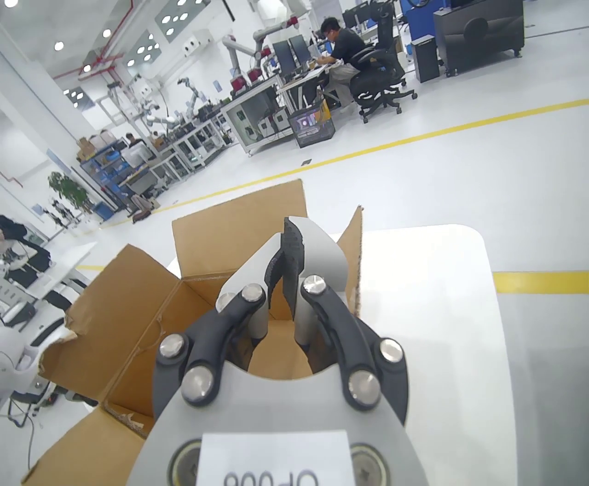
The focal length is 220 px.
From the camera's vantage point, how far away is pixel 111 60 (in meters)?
6.416

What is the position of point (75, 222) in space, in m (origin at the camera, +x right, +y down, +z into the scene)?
(-5.528, -0.223, 5.363)

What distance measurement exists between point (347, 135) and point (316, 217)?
1.385 meters

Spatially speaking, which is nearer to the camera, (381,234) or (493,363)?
(493,363)

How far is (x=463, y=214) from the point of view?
45.41 inches

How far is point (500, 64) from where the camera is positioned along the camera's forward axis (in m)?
2.191

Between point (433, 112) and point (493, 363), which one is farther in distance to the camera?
point (433, 112)

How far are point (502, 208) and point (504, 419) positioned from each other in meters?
1.243

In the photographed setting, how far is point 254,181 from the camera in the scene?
2808 millimetres

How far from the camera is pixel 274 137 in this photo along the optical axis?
10.859ft

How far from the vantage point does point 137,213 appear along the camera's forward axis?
4084mm

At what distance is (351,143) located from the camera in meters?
2.358

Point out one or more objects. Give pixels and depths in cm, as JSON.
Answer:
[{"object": "box", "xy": [138, 295], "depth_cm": 38.8}]

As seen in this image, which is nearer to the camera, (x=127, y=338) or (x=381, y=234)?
(x=127, y=338)

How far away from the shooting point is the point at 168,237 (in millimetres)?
2730

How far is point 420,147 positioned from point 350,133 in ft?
3.219

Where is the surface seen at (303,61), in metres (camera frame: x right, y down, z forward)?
(0.166, -2.225, 2.846)

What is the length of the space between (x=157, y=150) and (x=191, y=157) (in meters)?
0.805
